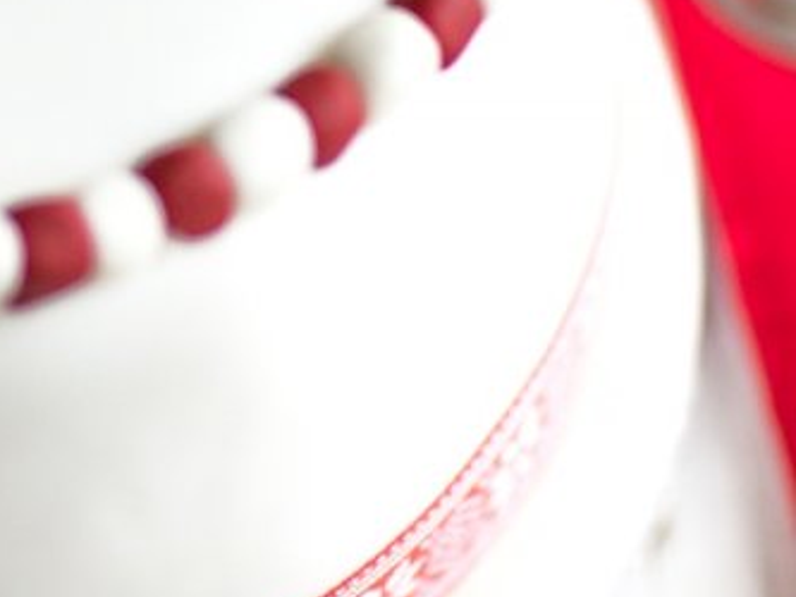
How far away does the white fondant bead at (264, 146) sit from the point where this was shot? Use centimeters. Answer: 51.7 centimeters
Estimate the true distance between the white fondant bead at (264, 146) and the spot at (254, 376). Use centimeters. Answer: 2.8 centimeters
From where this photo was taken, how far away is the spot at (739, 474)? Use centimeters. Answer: 64.3 centimeters
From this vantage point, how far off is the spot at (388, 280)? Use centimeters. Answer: 53.5 centimeters
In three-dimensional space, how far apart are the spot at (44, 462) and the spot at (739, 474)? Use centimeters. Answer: 15.6 centimeters
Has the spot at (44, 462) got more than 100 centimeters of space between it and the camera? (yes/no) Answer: no
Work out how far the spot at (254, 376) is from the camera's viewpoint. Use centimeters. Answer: 52.8 centimeters
